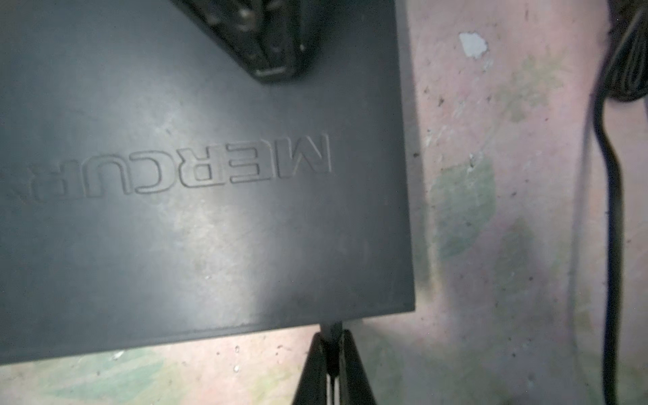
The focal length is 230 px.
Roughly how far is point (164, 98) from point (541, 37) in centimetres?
14.9

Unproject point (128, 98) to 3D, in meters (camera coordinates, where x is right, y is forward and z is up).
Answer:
(-0.066, 0.075, 0.035)

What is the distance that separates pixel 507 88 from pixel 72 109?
162 mm

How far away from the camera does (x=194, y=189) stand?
7.9 cm

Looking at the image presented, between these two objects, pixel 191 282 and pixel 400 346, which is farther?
pixel 400 346

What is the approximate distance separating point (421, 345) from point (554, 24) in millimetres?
141

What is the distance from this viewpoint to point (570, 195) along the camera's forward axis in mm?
102

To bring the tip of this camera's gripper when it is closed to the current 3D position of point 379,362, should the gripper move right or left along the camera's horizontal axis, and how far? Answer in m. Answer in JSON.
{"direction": "right", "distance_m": 0.024}

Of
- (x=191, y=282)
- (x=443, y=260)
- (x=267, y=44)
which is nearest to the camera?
(x=267, y=44)

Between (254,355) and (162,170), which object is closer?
(162,170)

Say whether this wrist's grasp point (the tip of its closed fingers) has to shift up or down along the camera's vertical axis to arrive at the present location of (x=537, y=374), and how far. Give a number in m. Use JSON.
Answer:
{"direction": "down", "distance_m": 0.022}

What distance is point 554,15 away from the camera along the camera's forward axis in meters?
0.10

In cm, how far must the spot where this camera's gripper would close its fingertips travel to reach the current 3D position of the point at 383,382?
3.6

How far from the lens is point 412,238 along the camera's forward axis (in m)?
0.10

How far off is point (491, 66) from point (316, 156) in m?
0.08

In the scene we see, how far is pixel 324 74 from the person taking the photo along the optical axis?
78mm

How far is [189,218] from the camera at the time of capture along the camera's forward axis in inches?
3.14

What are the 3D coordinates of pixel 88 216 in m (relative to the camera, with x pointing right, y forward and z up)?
(-0.083, 0.078, -0.002)

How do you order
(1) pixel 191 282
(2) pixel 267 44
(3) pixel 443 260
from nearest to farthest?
(2) pixel 267 44 < (1) pixel 191 282 < (3) pixel 443 260

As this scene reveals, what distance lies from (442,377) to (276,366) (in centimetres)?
7.7

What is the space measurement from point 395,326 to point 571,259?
86mm

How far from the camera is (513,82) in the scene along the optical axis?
0.10 m

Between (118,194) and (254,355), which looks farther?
(254,355)

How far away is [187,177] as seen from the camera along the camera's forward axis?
0.08m

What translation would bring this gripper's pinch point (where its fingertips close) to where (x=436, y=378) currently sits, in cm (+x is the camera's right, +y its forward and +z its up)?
(5.1, 1.2, -2.2)

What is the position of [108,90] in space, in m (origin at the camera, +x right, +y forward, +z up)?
(-0.073, 0.075, 0.037)

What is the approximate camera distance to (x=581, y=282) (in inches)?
4.17
